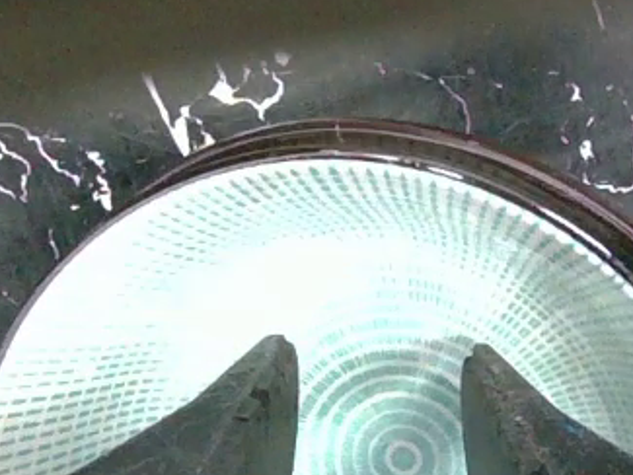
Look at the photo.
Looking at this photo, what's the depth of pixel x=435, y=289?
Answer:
14.1 cm
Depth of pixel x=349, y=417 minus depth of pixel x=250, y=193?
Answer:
2.8 cm
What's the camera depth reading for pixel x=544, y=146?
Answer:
18.5 cm
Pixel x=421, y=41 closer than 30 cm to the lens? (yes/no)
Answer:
Yes
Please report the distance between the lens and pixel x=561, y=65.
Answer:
18.1 cm
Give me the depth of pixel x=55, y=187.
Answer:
16.4 cm
